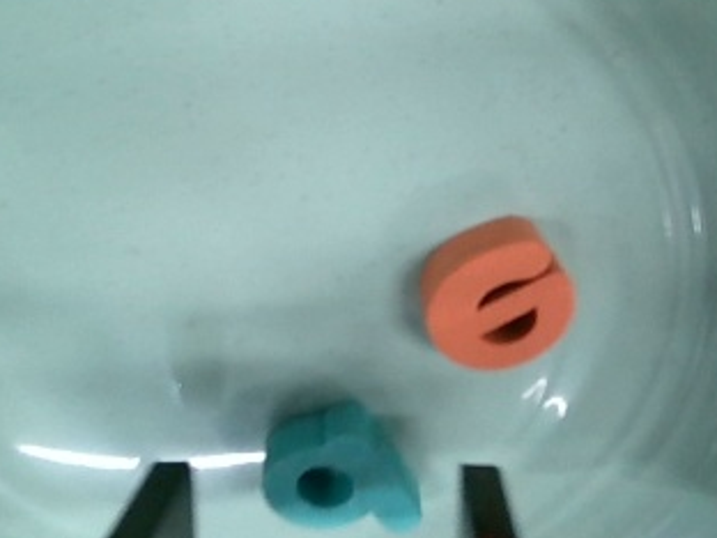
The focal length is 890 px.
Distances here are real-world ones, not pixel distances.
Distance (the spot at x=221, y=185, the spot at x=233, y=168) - 0.004 metres
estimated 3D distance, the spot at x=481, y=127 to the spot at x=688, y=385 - 0.063 metres
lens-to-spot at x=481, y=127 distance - 0.136 metres
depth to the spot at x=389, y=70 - 0.130 metres
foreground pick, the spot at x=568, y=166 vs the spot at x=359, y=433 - the spot at x=568, y=166
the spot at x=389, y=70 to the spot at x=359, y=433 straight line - 0.068 metres
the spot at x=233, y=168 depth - 0.139 metres
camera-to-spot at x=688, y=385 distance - 0.160 metres
